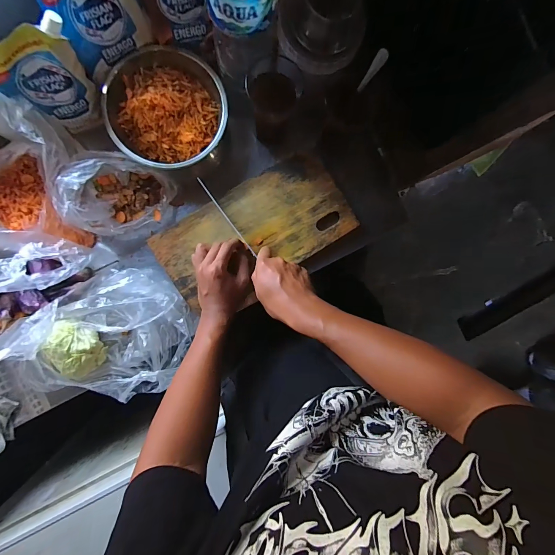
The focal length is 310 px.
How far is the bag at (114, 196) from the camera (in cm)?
50.7
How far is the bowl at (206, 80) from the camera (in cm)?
51.5
